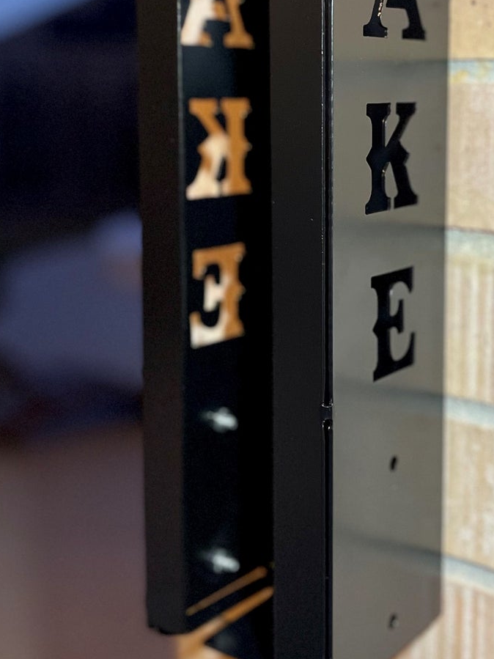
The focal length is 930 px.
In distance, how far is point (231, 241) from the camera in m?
0.43

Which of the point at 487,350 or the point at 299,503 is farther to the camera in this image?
the point at 487,350

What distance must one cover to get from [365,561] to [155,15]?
0.26 m

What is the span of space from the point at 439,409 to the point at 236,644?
15cm

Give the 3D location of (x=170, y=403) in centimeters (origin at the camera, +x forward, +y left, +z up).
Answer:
(43, 3, -3)

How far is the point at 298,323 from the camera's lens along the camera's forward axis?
0.38m

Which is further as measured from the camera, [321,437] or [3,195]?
[3,195]

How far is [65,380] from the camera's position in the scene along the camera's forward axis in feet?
8.75

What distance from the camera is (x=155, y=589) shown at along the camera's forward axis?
1.48 feet

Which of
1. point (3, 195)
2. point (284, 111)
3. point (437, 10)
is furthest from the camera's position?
point (3, 195)

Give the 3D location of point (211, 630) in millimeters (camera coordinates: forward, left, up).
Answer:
(732, 25, -219)

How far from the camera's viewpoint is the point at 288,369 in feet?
1.28

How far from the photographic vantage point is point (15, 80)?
210 centimetres

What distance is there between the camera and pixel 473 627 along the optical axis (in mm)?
513

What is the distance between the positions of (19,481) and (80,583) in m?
0.42

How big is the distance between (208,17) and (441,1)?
0.39 feet

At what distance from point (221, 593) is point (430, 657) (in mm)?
146

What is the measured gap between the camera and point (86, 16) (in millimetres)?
2042

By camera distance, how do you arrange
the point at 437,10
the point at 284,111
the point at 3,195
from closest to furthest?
the point at 284,111
the point at 437,10
the point at 3,195

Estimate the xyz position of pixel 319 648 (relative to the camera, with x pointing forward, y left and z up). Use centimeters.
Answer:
(41, -3, -13)

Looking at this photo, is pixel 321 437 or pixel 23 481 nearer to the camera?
pixel 321 437

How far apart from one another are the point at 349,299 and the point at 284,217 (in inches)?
1.8

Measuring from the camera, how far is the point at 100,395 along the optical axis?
2672mm
